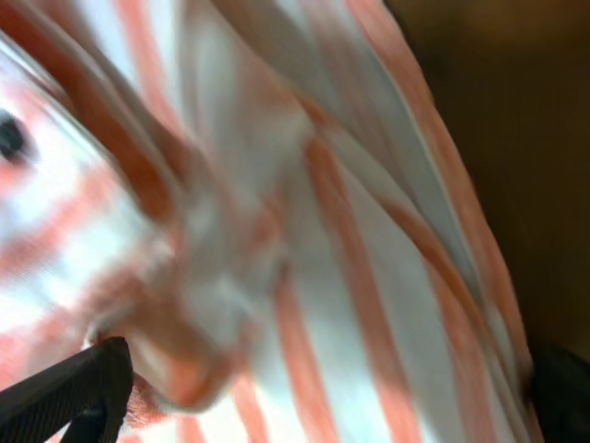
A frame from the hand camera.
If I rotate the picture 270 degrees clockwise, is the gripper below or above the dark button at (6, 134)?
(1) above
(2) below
1
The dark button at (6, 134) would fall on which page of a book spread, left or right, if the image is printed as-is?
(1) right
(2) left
2
